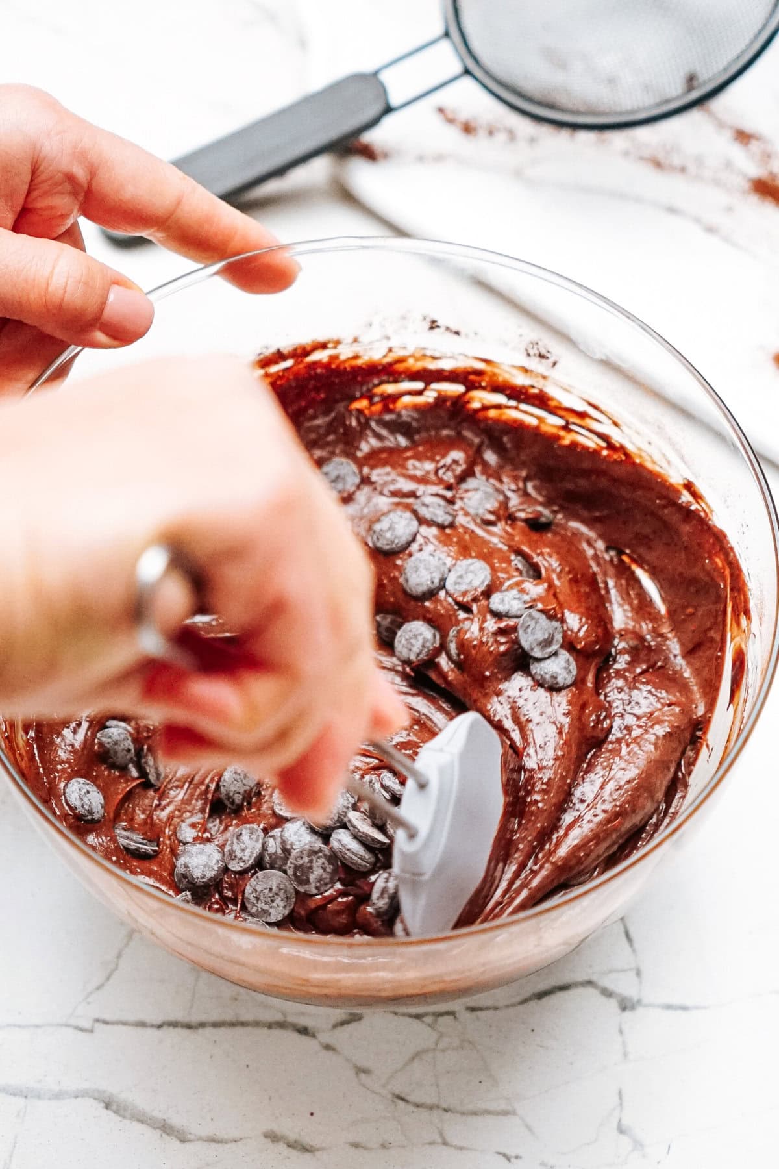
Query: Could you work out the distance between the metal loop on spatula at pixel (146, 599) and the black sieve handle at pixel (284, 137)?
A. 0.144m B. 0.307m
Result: B.
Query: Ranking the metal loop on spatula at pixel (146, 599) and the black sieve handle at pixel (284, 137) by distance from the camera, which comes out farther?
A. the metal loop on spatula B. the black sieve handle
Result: B.
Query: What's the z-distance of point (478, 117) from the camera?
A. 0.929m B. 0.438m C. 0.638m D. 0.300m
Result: C.
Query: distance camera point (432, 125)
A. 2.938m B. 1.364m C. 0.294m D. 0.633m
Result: D.
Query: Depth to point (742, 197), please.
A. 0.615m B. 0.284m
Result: A.
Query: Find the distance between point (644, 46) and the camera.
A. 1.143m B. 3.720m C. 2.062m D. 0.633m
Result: D.
